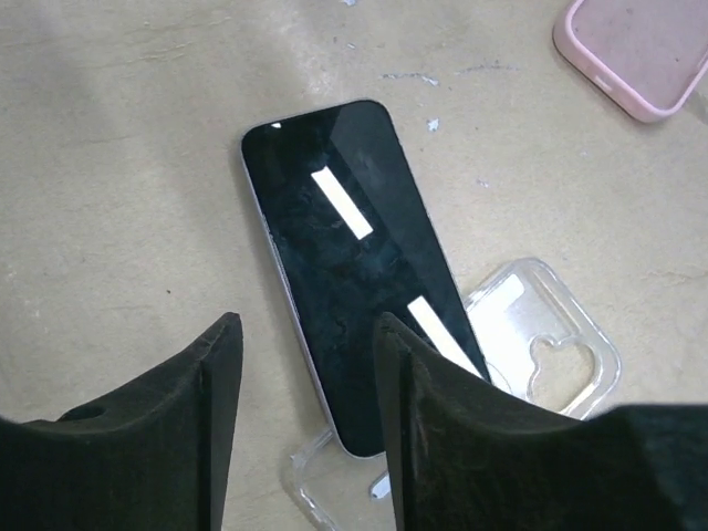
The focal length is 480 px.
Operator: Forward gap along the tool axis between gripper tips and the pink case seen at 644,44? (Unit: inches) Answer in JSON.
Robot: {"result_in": 6.5}
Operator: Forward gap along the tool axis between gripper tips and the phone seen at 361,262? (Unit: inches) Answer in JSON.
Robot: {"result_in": 2.0}
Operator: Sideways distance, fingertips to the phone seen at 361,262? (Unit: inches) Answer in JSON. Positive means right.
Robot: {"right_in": 0.9}
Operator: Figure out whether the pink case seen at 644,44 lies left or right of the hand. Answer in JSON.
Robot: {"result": "right"}
